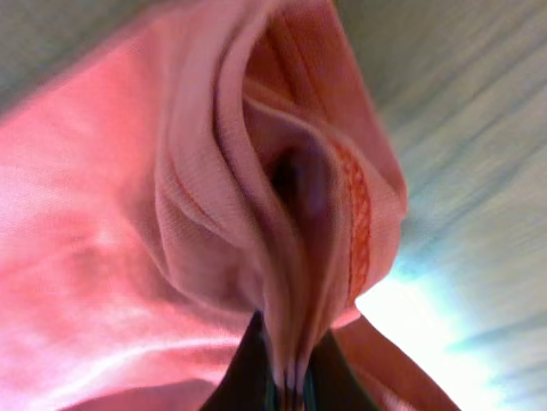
Q: Tell me the distance from the camera to pixel (359, 138).
A: about 11.0 centimetres
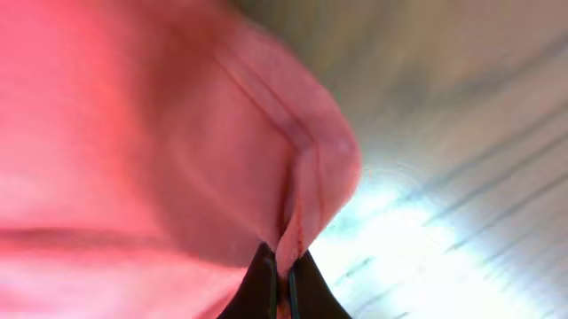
Q: Tell me the distance from the camera to pixel (337, 295).
A: about 14.2 centimetres
